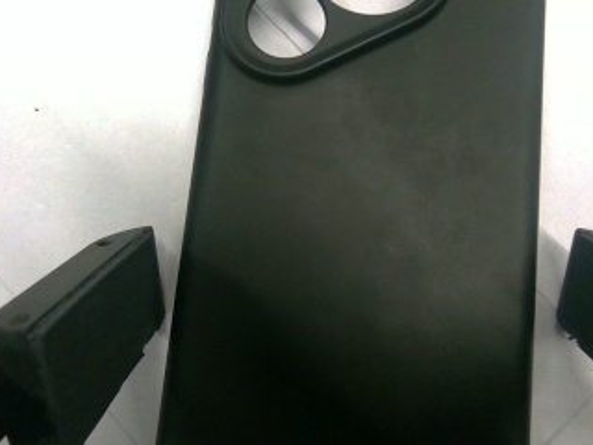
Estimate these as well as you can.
camera to the tabletop at (39, 119) distance pls
Use m. Number only. 0.105
From this vantage point, how far off is point (508, 241)? Use m. Number only. 0.084
Tell me the distance from the viewpoint to the flat case at (356, 241). Use m. Number only. 0.085
how far is the tabletop at (39, 119) from the flat case at (356, 241) in real life
Use m. Number only. 0.085
Depth to point (149, 292), please. Use m. Number only. 0.082
Point (540, 221) — depth? Use m. Number only. 0.089
